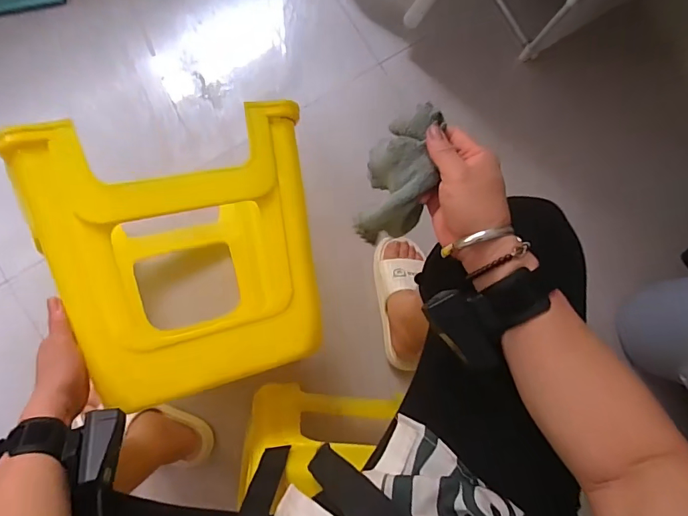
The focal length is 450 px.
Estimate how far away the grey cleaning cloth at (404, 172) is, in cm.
43.2
